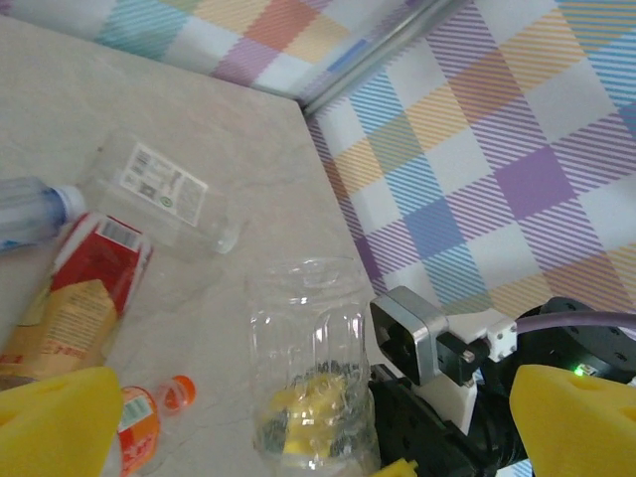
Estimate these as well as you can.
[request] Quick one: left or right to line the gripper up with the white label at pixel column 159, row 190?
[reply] left
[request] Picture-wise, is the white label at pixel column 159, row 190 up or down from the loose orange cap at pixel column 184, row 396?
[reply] up
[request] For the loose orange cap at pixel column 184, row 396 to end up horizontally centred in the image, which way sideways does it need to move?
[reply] right
